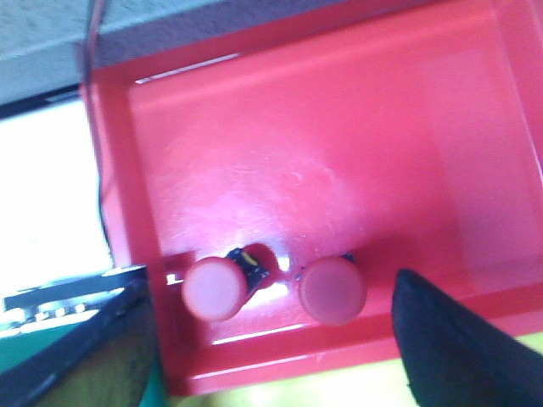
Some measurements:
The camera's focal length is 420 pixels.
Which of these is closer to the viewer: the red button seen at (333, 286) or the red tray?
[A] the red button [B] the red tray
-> A
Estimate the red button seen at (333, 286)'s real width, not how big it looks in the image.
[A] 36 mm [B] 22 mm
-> A
